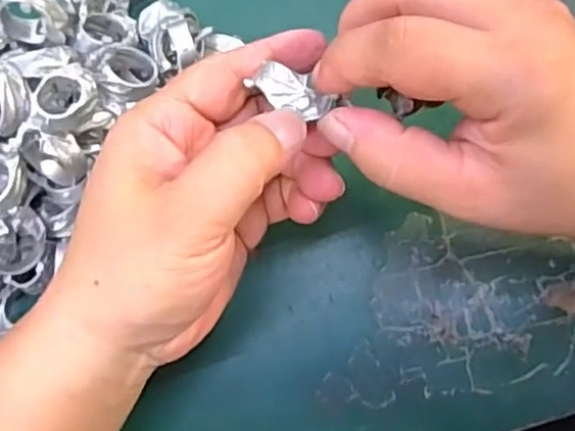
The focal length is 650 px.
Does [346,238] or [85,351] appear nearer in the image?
[85,351]

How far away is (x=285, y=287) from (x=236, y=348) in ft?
0.12

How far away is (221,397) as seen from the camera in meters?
0.30

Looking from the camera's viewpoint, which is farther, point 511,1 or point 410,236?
point 410,236

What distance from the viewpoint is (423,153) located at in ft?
0.69

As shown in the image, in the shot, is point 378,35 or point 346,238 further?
point 346,238

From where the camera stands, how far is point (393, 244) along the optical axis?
30.1cm

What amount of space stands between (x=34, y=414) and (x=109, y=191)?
0.08 meters

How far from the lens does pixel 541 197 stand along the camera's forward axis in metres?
0.20

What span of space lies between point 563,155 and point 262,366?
0.17 meters

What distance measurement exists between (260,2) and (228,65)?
0.355 feet

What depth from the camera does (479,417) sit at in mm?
288

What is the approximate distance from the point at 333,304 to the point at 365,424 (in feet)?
0.18

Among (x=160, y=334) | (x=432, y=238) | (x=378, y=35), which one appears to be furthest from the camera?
(x=432, y=238)

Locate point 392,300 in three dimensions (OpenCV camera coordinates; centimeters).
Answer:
(4.8, 3.9, 29.7)

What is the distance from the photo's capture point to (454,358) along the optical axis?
0.29 m

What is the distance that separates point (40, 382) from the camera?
0.21m

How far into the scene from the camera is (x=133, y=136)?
21.3cm

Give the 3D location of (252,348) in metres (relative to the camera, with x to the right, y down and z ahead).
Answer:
(-0.016, 0.061, 0.301)

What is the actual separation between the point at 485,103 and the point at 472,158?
24 mm

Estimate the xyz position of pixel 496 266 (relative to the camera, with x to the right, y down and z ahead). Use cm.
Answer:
(9.5, 2.3, 29.6)

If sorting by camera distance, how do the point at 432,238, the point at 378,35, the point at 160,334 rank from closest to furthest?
the point at 378,35, the point at 160,334, the point at 432,238

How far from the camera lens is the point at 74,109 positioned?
0.26 meters
